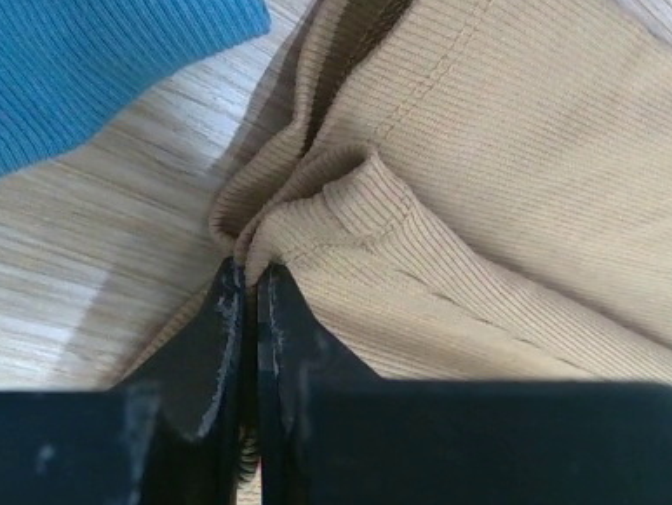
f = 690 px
[request] How far does pixel (47, 91) lie from the point of view of this shot? Answer in a sentence.
[reply] In this image, the depth of pixel (47, 91) is roughly 9.7 cm.
[request] How far does the tan cloth located at (531, 154) lie from the point of view of this shot? Answer in a sentence.
[reply] In this image, the depth of the tan cloth located at (531, 154) is roughly 17.3 cm.
[request] How far does pixel (307, 328) lie from the point of view of this shot? Answer in a sentence.
[reply] In this image, the depth of pixel (307, 328) is roughly 10.5 cm.
[request] How far does pixel (180, 242) lie from the point of view of this shot? Answer in a sentence.
[reply] In this image, the depth of pixel (180, 242) is roughly 14.4 cm.
[request] How far does pixel (580, 157) lie from the point of view of this shot? Answer in a sentence.
[reply] In this image, the depth of pixel (580, 157) is roughly 18.1 cm.
